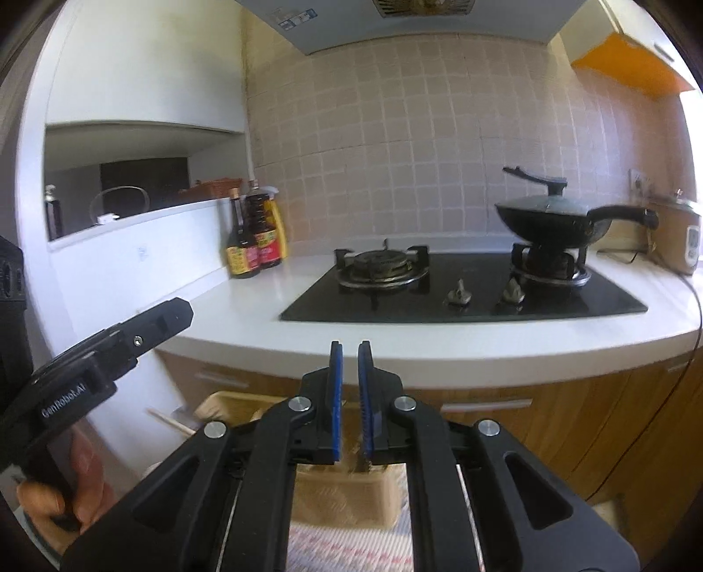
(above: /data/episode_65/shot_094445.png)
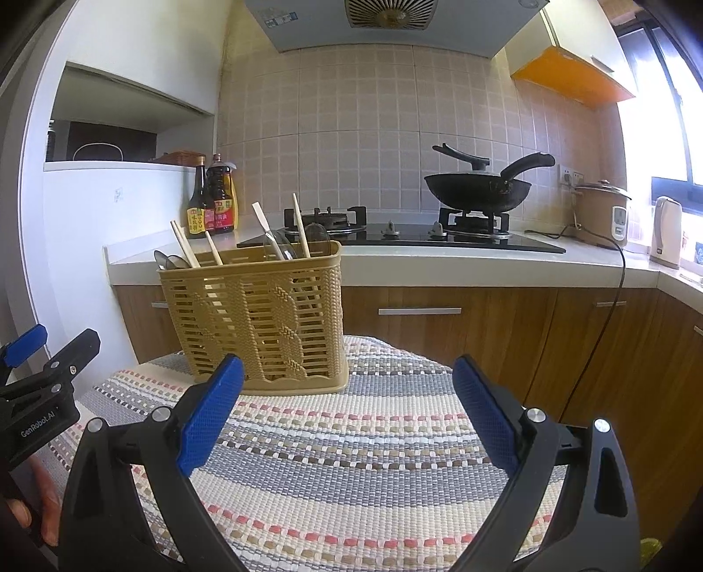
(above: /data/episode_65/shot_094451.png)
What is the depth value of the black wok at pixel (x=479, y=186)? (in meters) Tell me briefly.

Estimated at 0.547 m.

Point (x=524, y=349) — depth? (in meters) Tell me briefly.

Estimated at 0.458 m.

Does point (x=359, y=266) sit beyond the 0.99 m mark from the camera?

No

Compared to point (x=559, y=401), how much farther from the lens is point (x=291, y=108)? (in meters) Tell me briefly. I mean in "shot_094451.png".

My estimate is 0.342 m.

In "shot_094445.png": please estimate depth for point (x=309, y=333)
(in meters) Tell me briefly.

Approximately 0.410 m.

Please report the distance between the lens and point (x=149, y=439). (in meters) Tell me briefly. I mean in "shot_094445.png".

I'd say 0.435 m.

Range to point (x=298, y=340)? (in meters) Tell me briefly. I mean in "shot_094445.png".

I'd say 0.392 m.

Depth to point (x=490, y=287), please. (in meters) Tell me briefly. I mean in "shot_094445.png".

Maybe 0.473 m.

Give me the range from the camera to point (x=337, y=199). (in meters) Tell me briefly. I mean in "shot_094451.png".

0.941 m.

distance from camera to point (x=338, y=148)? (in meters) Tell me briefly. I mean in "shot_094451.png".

Depth: 0.883 m.

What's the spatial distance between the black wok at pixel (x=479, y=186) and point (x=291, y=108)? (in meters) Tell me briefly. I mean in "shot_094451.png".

Looks like 0.740 m.

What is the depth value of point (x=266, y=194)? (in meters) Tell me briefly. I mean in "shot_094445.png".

Its depth is about 0.800 m.

